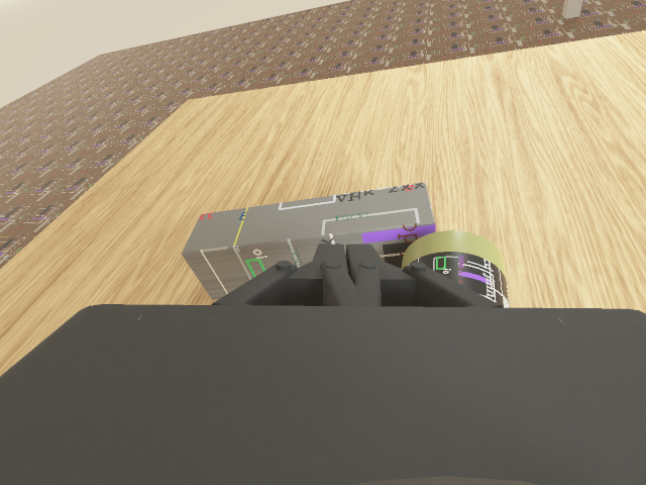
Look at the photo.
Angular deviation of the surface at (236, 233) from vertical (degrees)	90
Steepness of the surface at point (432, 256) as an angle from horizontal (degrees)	19
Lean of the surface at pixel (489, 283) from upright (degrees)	53
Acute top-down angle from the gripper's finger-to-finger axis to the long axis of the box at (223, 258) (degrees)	4
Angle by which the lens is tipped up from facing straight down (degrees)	49
